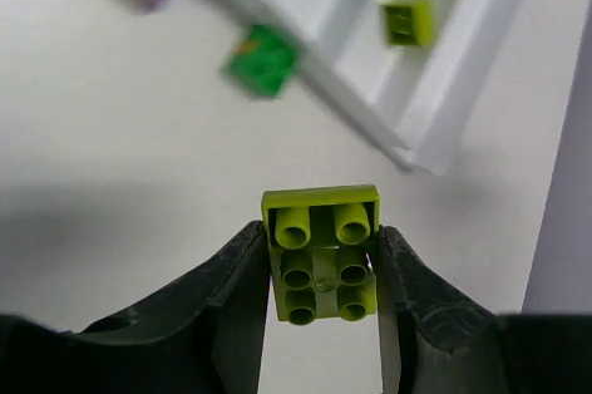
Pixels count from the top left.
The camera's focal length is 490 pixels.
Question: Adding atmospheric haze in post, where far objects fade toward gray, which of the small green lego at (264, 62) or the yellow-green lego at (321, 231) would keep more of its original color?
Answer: the yellow-green lego

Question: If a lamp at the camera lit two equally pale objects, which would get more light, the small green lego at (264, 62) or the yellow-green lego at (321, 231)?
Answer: the yellow-green lego

